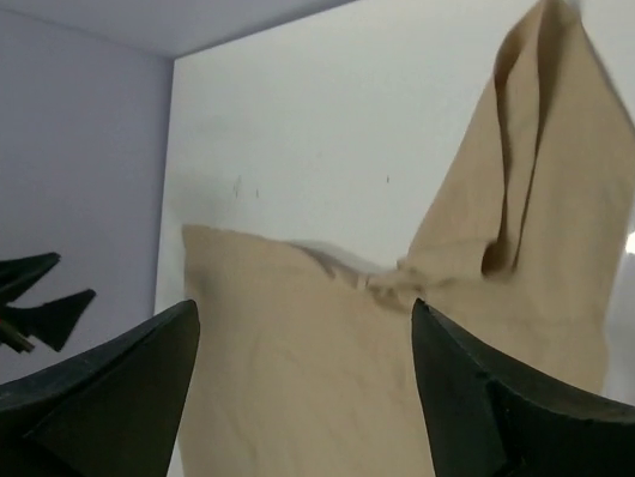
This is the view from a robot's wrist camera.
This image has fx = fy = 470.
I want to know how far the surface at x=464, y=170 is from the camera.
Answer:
30.1 centimetres.
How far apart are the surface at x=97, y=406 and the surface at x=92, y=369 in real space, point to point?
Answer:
0.9 centimetres.
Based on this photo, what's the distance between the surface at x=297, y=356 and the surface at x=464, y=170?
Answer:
24.1 centimetres.
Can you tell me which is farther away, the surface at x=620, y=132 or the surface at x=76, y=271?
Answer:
The surface at x=76, y=271.
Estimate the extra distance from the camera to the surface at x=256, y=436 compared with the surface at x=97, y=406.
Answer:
42.4 centimetres.
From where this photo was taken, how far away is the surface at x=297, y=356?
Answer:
44.6 centimetres.
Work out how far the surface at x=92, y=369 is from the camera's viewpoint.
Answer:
8.9 centimetres.
